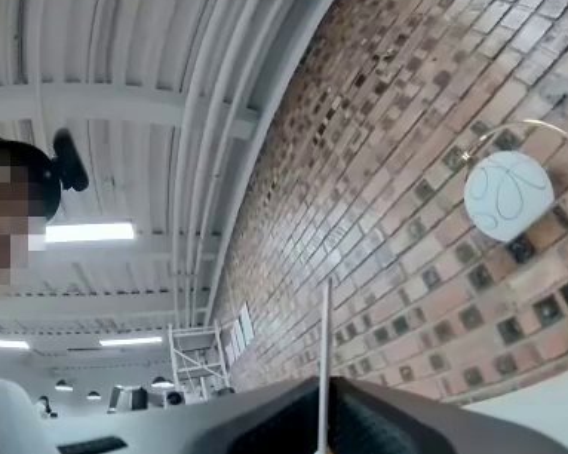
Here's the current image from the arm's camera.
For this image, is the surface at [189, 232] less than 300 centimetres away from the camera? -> Yes.
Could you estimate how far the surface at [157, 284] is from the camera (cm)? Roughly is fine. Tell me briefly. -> The z-distance from the camera to the surface at [157, 284] is 344 centimetres.
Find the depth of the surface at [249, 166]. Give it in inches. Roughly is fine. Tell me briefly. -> The distance between the lens and the surface at [249, 166] is 69 inches.
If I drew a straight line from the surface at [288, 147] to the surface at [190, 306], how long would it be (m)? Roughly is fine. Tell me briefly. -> The Euclidean distance from the surface at [288, 147] to the surface at [190, 306] measures 3.30 metres.
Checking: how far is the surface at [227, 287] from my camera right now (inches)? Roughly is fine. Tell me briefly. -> The surface at [227, 287] appears at a camera distance of 90 inches.
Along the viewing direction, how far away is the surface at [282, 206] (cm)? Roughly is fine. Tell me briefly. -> The surface at [282, 206] sits 117 centimetres from the camera.
